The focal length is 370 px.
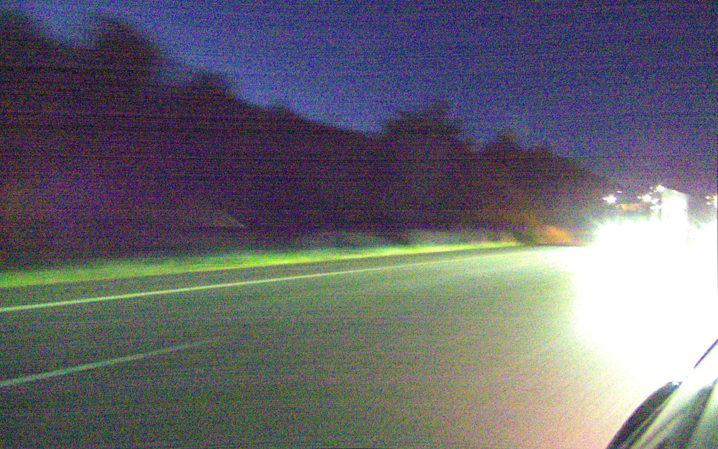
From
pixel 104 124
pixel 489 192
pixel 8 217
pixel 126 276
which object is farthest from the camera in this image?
pixel 489 192

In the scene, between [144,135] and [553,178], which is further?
[553,178]

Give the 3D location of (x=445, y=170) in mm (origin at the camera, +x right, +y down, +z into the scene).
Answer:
(7318, -3818, 29719)

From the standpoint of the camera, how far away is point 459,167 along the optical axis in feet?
105

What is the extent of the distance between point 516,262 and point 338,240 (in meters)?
6.82

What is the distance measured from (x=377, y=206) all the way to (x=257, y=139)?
841 centimetres

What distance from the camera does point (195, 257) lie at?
11.6 meters

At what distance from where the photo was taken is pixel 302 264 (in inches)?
503

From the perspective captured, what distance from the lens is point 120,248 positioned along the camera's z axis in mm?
10593

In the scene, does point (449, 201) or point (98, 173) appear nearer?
point (98, 173)

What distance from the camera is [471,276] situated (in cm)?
1011

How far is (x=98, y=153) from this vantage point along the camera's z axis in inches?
621

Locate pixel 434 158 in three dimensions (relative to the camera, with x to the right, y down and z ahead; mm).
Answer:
(6398, -4759, 29564)

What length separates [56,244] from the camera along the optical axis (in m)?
9.80

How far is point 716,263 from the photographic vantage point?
1375 cm

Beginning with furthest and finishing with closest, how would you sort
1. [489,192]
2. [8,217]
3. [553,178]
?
[553,178] > [489,192] > [8,217]

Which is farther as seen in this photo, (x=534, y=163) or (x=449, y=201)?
(x=534, y=163)

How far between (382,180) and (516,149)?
71.2ft

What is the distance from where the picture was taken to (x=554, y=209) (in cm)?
3914

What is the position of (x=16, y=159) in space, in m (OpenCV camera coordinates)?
(-13.10, -2.28, 14.39)

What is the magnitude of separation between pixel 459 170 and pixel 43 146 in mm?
27111

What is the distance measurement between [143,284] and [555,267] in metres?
12.0

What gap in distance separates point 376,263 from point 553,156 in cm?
3957
